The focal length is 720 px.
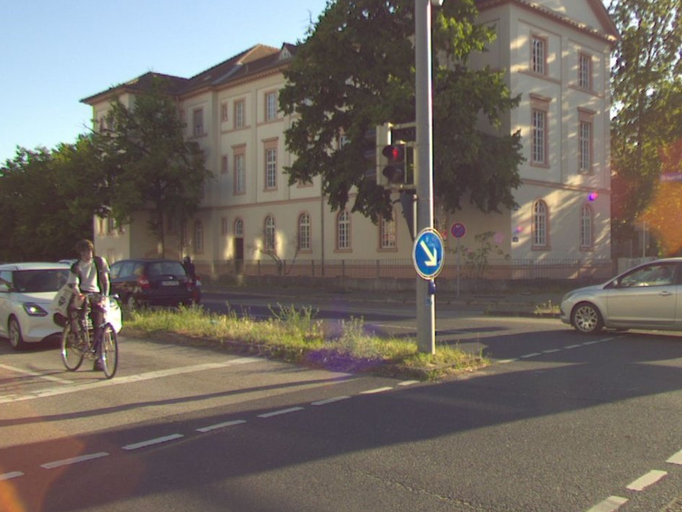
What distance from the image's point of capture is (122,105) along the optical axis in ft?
168

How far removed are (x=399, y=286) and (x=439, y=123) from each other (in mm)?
7639

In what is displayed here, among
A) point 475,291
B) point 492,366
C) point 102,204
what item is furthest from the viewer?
point 102,204

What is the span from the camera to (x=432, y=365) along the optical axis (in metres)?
8.96

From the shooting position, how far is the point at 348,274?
1543 inches

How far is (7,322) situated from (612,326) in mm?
10926

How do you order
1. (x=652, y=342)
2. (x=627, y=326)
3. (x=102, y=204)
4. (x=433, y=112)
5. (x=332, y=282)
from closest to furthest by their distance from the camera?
1. (x=652, y=342)
2. (x=627, y=326)
3. (x=433, y=112)
4. (x=332, y=282)
5. (x=102, y=204)

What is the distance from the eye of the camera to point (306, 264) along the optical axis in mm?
42173

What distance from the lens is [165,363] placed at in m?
10.8

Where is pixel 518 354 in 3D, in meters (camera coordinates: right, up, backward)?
(2.68, -1.44, -10.51)

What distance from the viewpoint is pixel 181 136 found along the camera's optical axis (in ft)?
172

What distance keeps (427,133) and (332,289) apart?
10.2 metres

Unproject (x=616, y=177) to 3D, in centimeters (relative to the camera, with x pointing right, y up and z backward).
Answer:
(1666, 460, -4171)

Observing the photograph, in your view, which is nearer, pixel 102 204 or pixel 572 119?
pixel 572 119

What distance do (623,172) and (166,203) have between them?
28629mm

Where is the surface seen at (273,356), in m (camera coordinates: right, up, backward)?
(-1.00, -1.49, -11.10)

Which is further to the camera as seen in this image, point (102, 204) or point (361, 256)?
point (102, 204)

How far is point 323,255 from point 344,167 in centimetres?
1234

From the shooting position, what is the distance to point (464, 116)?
1010 inches

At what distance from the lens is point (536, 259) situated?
105 ft

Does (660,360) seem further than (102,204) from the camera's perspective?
No

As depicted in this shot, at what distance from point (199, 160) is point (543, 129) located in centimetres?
2301

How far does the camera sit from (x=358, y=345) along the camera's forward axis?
10249 mm
